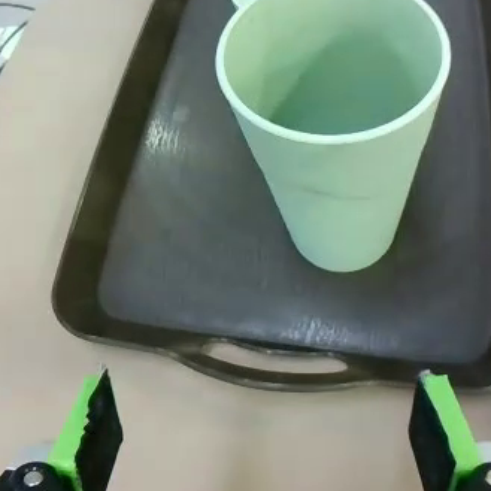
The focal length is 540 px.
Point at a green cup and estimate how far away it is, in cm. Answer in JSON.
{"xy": [332, 66], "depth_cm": 24.8}
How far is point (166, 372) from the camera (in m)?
0.32
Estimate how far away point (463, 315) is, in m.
0.29
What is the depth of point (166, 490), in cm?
28.7
